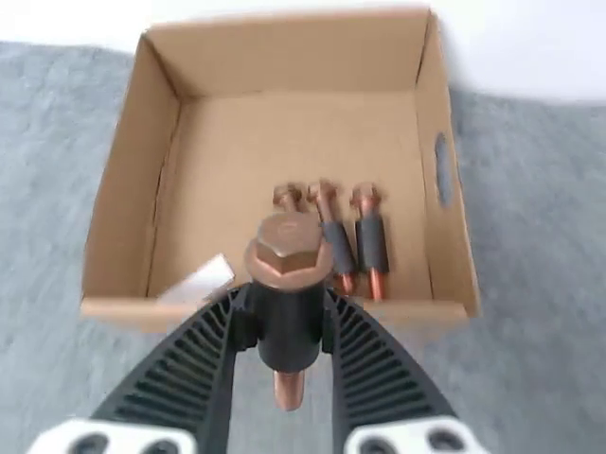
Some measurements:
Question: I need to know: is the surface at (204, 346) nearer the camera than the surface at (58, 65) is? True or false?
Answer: true

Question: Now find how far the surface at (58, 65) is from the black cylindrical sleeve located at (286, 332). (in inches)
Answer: ~15.1 inches

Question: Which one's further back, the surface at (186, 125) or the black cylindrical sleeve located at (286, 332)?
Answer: the surface at (186, 125)

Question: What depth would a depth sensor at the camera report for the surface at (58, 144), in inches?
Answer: ~13.5 inches

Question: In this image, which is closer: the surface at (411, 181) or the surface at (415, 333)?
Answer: the surface at (415, 333)

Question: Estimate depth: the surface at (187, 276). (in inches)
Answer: ~11.2 inches

